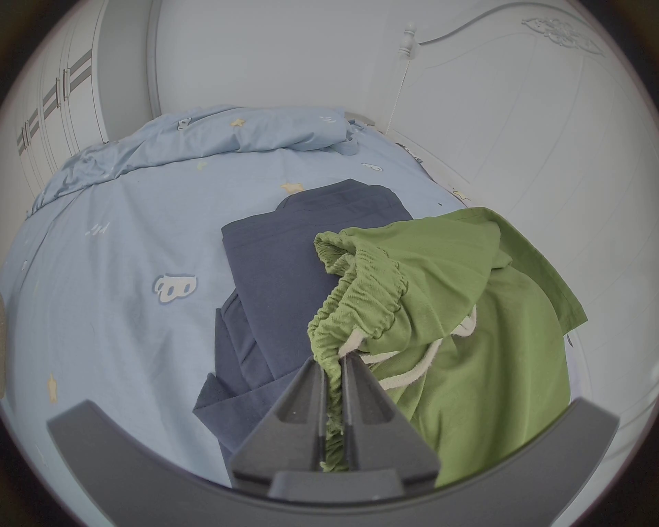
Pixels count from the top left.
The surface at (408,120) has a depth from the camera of 548 mm.
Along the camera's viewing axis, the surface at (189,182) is 241 mm out.
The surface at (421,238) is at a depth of 142 mm.
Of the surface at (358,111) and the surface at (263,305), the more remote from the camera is the surface at (358,111).
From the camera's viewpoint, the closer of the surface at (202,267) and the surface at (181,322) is the surface at (181,322).
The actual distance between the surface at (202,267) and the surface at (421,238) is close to 206 mm.
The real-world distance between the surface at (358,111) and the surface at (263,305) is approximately 1519 mm.
